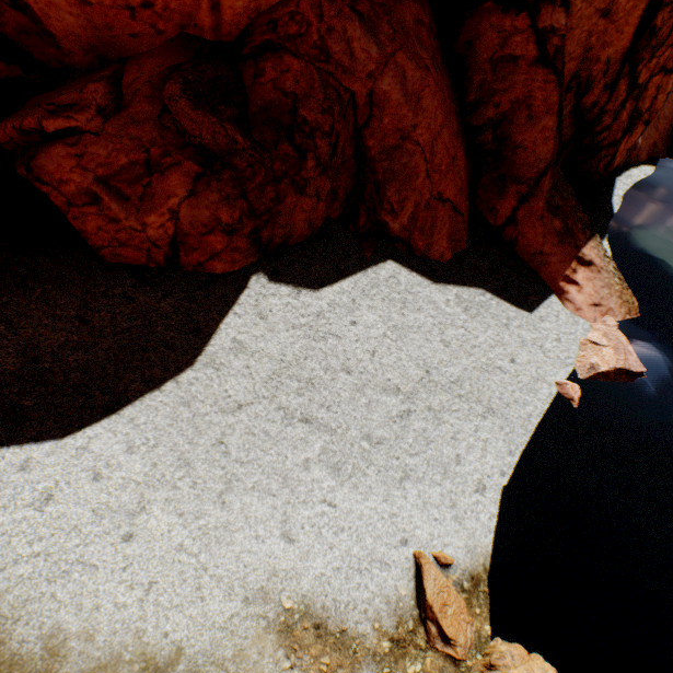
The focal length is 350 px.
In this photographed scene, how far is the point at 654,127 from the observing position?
75.9ft

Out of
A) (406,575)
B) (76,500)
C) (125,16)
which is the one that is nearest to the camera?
(76,500)

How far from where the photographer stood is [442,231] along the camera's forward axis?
34.7 ft

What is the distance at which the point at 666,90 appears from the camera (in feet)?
54.7

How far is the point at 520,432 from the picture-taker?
924cm

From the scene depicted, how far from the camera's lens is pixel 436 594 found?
21.0 ft

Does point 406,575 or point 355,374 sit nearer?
point 406,575

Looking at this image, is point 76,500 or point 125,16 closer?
point 76,500

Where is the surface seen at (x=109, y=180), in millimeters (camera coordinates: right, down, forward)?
(-4992, -3445, 7649)

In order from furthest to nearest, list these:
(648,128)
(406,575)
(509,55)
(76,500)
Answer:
(648,128), (509,55), (406,575), (76,500)

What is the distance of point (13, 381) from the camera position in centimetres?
667

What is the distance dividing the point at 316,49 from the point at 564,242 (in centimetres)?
1015

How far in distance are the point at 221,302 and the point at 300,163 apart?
380cm

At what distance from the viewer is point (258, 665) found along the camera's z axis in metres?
5.22

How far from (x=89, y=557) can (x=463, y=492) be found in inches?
282

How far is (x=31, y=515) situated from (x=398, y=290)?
8.75 meters

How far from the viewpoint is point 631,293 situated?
1395 cm

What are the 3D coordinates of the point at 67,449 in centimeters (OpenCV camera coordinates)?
(-486, 203, 626)

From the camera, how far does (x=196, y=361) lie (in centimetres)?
744

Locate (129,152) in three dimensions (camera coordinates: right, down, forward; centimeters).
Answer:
(-461, -409, 774)

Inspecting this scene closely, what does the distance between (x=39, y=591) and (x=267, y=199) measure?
318 inches

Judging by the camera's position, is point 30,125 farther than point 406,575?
Yes

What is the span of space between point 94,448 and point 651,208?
1039 inches
